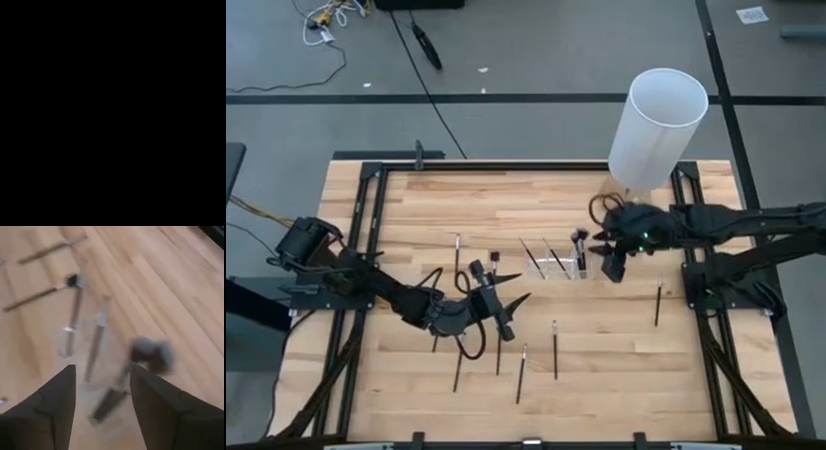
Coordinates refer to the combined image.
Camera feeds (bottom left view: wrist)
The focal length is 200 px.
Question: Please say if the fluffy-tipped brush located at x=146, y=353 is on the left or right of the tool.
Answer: Right, judging by the image.

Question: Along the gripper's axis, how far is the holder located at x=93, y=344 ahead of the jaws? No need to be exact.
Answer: Approximately 20 centimeters.

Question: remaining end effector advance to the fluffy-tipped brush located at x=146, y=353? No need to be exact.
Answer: Something like 8 centimeters.

